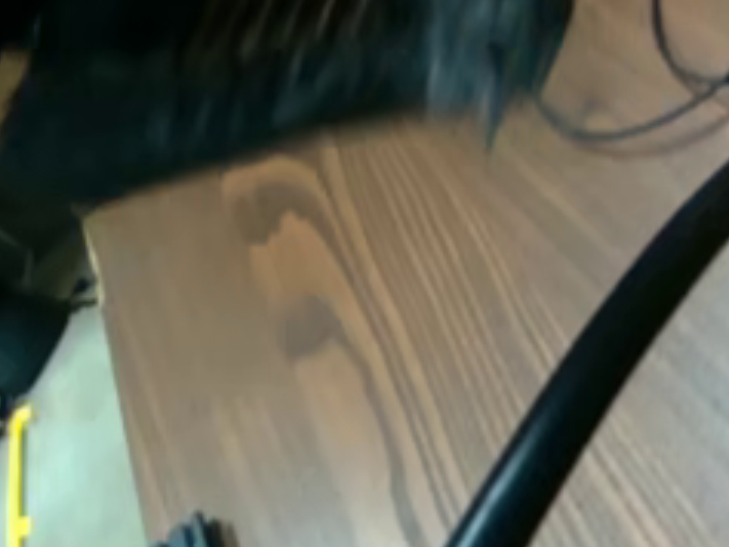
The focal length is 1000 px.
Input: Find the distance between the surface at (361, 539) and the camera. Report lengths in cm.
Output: 52.8
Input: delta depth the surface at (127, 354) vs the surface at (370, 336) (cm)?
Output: 15.0
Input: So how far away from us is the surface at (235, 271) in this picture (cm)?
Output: 71.8
